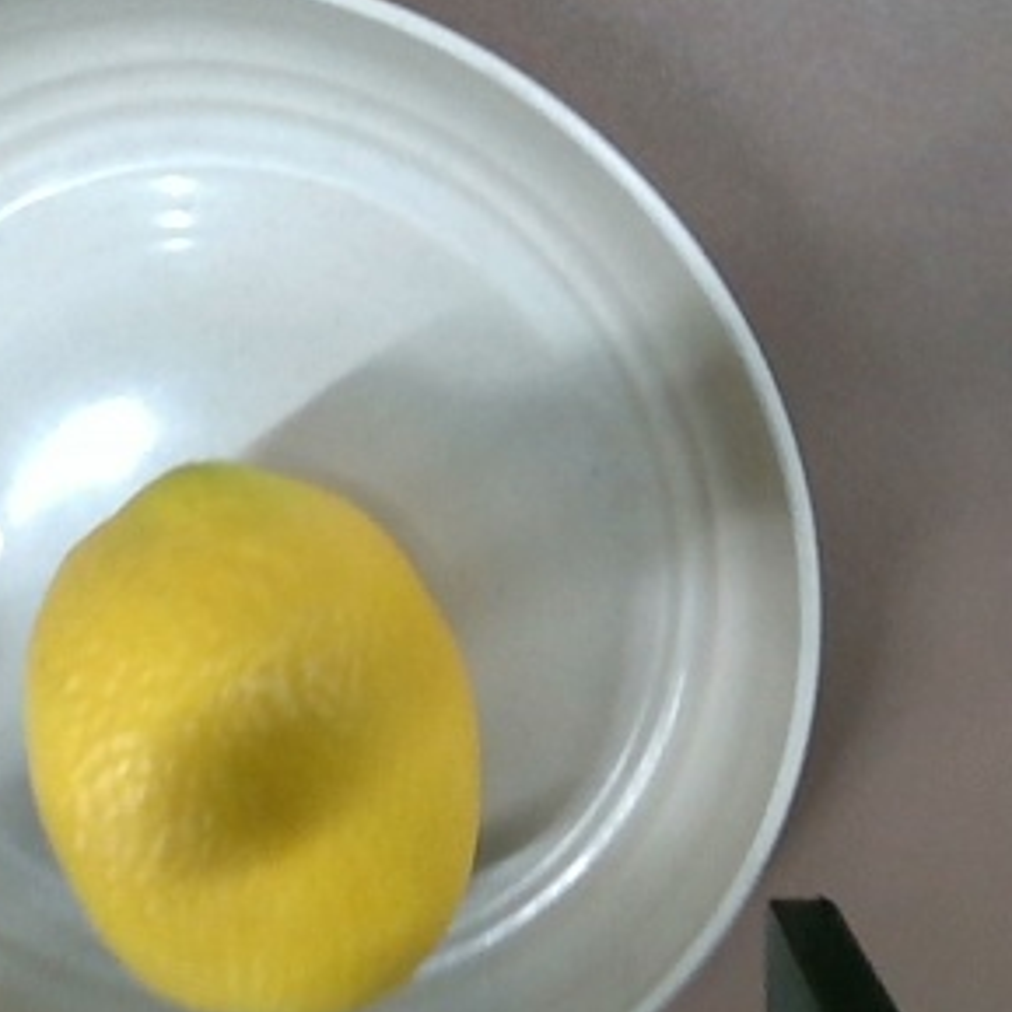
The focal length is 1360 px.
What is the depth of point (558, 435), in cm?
21.1
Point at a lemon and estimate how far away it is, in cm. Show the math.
Pixel: (253, 747)
Edge pixels: (29, 742), (477, 742)
Apparent size = 477 - 29 = 448 px
True size: about 6.0 cm
Depth = focal length * true size / apparent size = 1360 * 6.0 / 448 = 18.2 cm
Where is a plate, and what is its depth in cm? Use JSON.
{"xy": [96, 222], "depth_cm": 21.5}
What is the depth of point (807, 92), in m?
0.202
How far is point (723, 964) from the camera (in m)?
0.232
